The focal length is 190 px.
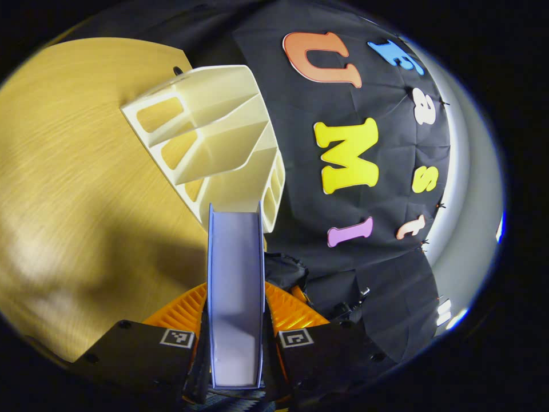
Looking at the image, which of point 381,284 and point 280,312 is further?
point 381,284

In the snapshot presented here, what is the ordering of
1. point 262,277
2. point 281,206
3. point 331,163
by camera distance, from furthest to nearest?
point 281,206
point 331,163
point 262,277

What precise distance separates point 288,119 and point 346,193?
0.454 metres

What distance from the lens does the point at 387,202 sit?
82.2 centimetres

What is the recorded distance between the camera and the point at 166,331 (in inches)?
2.03

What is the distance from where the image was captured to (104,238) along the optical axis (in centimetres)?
12.3

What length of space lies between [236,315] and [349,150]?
28.77 inches

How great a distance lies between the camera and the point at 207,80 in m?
0.270

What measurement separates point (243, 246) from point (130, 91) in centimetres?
30.4

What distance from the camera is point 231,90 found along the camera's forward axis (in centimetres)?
30.3

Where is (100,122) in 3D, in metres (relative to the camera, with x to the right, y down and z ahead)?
(-0.200, -0.120, 0.117)

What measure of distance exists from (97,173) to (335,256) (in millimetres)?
1026

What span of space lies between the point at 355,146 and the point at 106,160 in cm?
75.9

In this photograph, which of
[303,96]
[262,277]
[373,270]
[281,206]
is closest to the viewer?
[262,277]

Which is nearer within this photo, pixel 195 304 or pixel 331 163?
pixel 195 304

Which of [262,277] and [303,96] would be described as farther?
[303,96]

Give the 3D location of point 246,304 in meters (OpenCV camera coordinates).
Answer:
(-0.015, 0.070, 0.097)

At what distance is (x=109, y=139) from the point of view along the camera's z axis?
0.138m

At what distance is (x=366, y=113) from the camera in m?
0.551

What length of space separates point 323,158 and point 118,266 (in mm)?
717

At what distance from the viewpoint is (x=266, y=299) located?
0.345ft

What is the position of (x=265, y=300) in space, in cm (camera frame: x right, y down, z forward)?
(-0.3, 6.9, 10.4)

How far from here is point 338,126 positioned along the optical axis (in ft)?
1.925
